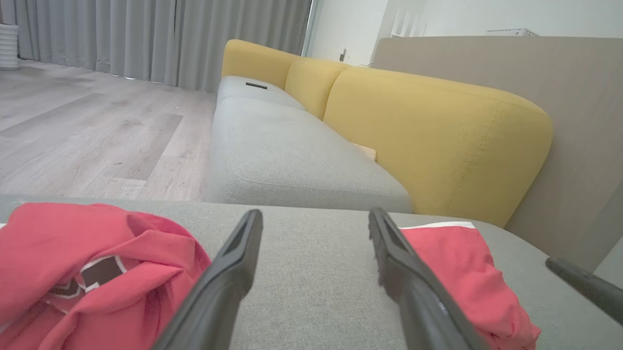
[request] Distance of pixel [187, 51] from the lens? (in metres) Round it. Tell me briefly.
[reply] It's 3.2 m away.
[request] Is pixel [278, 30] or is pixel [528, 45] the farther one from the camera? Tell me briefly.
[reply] The farther one is pixel [278, 30].
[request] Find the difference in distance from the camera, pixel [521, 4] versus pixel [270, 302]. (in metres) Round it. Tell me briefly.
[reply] 1.0 m, approximately.
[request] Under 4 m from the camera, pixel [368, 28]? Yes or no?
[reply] yes
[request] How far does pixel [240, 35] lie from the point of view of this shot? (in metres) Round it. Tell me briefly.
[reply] I'd estimate 3.3 m.
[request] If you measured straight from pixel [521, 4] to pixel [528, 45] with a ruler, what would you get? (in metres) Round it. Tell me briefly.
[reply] It comes to 0.6 m.
